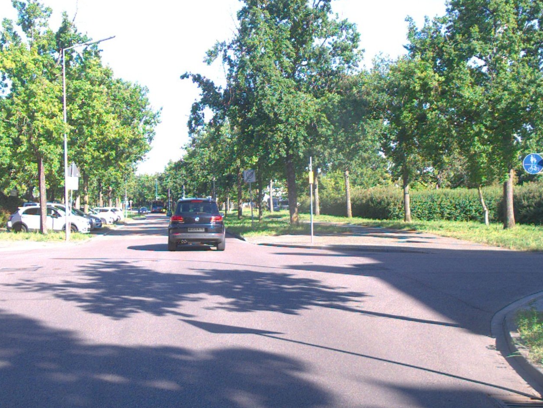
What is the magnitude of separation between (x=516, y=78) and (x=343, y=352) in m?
21.0

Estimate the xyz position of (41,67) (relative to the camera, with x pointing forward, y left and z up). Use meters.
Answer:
(30.71, 10.31, 5.82)

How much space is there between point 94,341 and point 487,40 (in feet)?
84.1

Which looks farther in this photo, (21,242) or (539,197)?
(539,197)

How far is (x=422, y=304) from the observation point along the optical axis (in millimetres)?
10069

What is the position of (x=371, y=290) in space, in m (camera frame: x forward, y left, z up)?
(11.60, -1.64, -1.36)

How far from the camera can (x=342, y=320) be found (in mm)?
8759

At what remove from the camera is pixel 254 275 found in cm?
1362

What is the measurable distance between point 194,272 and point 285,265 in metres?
2.40

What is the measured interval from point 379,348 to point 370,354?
309 millimetres

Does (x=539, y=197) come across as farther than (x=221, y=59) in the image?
Yes

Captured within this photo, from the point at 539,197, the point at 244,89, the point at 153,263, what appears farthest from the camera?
the point at 539,197

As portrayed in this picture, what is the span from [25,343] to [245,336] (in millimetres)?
2433

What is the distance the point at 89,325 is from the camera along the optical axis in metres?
8.53

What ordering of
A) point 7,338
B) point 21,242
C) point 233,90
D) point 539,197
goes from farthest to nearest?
1. point 539,197
2. point 233,90
3. point 21,242
4. point 7,338

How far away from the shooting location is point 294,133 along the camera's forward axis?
29963mm

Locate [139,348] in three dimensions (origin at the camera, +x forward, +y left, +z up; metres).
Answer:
(7.15, 1.36, -1.42)

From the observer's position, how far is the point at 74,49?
32.9 m

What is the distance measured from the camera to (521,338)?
736cm

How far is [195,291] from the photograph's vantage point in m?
11.4

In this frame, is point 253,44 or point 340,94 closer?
point 253,44

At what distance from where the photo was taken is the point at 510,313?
944 centimetres

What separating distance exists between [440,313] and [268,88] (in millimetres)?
22311
